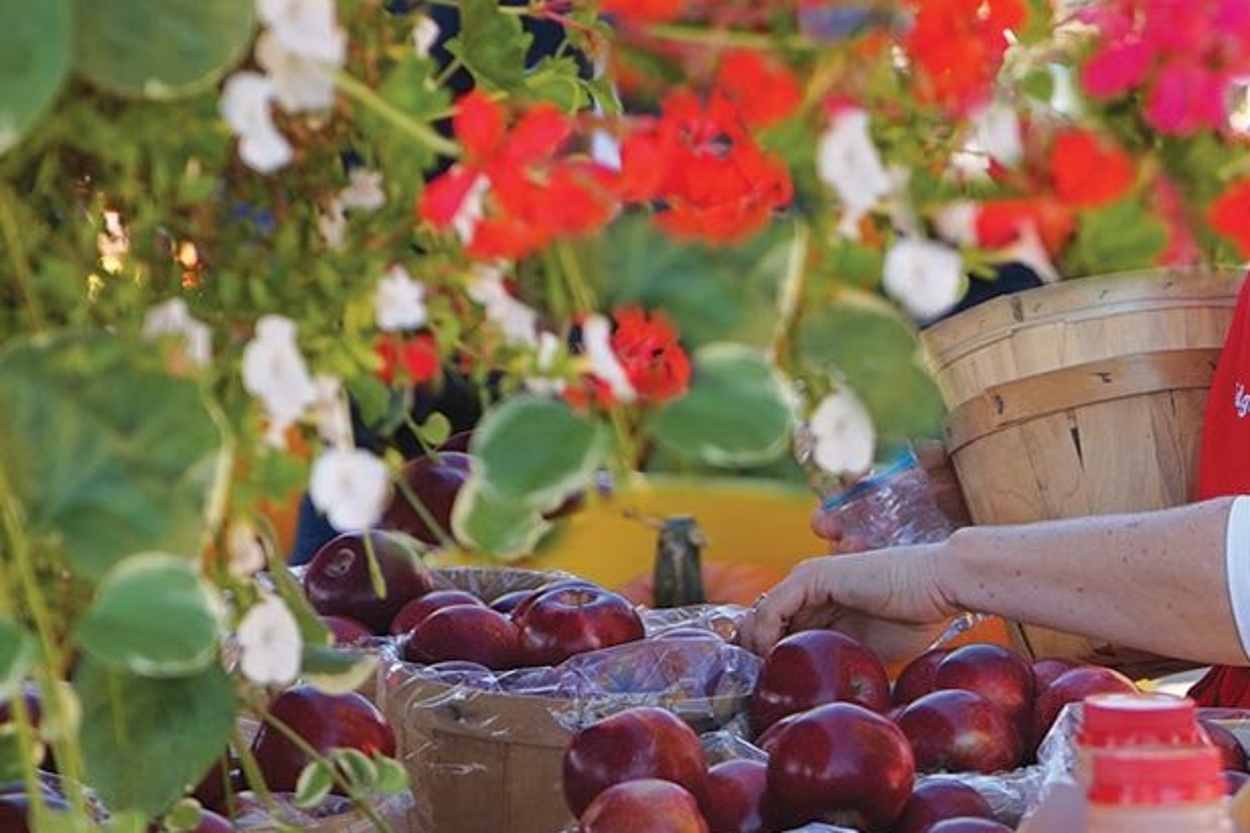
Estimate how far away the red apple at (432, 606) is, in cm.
219.1
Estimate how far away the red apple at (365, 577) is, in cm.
229.9
